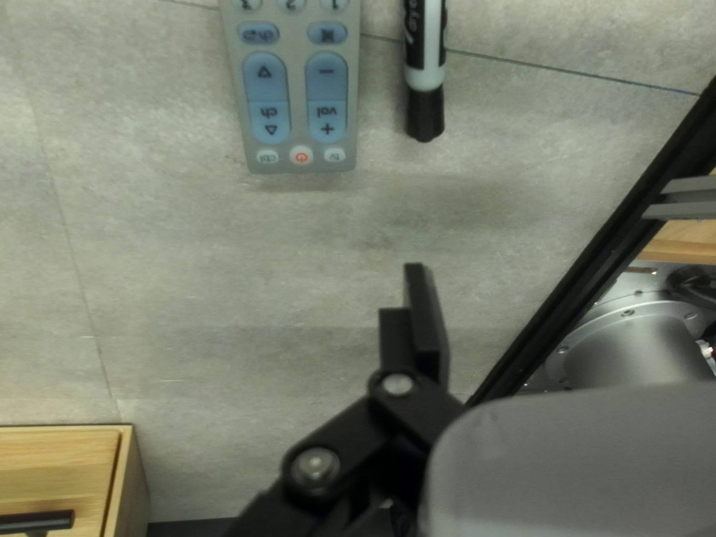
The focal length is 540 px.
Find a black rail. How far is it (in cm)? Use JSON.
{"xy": [609, 223], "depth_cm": 31.7}
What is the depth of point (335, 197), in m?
0.276
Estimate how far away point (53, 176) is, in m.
0.245
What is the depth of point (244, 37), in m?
0.183
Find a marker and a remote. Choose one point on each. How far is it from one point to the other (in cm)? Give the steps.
Marker: at (425, 75), depth ~ 21.1 cm
Remote: at (301, 89), depth ~ 20.3 cm
Difference in the image plane ~ 4.8 cm
Depth difference = 21.1 - 20.3 = 0.8 cm
Total distance = sqrt(difference in the image plane**2 + depth difference**2) = sqrt(4.8**2 + 0.8**2) = 4.9 cm
